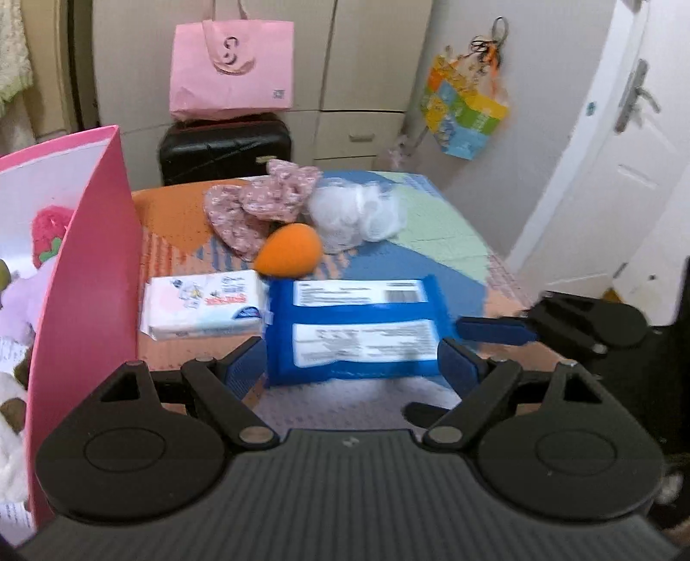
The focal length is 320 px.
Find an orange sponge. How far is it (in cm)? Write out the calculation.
Position in the image: (289, 250)
Endpoints: (258, 250), (324, 250)
Span in pixels = 324 − 258 = 66 px
Actual span ≈ 4.9 cm
Distance from the camera = focal length × actual span / span in pixels = 320 × 4.9 / 66 = 23.8 cm
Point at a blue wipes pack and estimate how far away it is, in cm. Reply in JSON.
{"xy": [354, 328], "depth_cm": 20.0}
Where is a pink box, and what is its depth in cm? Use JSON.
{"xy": [86, 268], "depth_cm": 11.6}
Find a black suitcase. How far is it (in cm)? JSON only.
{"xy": [224, 147], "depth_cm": 69.9}
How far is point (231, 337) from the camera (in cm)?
20.3
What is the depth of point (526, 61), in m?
0.584
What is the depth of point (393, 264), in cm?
27.9
